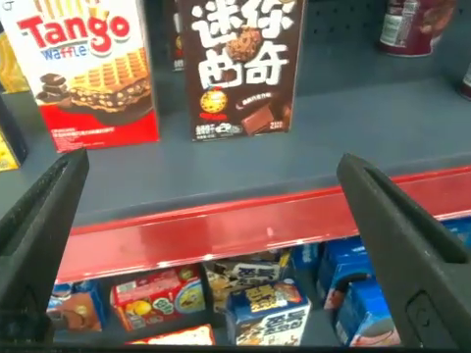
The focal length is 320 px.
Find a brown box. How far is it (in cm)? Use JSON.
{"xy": [240, 35], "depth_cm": 23.9}
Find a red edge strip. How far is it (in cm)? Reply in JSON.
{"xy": [182, 236], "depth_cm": 23.7}
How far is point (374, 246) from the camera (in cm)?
10.2
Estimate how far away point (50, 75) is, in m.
0.26
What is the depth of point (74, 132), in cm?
28.8
